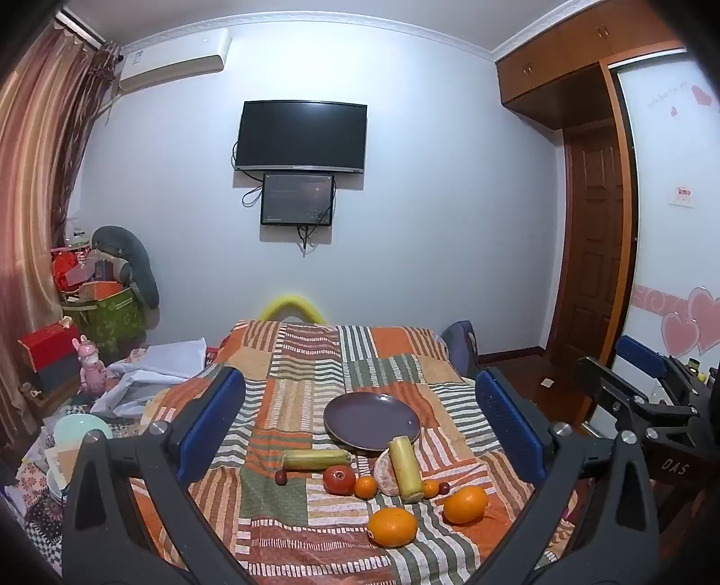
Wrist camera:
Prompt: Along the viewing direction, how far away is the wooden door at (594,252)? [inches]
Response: 59.3in or so.

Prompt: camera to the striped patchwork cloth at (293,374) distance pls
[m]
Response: About 0.674m.

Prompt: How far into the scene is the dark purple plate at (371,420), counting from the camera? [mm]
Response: Estimated at 522mm.

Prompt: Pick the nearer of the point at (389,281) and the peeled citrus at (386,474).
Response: The closer one is the peeled citrus at (386,474).

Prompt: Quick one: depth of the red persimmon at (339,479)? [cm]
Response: 32.9cm.

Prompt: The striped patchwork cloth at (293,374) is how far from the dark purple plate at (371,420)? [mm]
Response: Straight line: 253mm.

